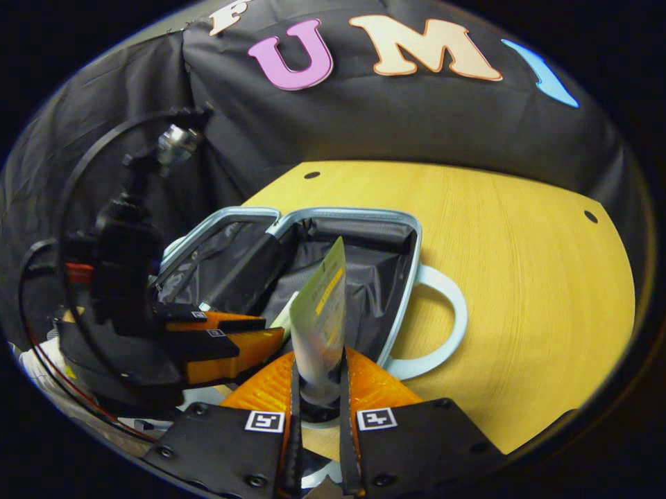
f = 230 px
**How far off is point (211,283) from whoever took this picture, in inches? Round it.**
14

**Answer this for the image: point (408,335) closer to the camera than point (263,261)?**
Yes

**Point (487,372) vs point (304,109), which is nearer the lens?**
point (487,372)

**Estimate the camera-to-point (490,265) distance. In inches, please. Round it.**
12

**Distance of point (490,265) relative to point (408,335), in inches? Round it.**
7

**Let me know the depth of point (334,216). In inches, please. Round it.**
15

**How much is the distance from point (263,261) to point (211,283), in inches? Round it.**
5

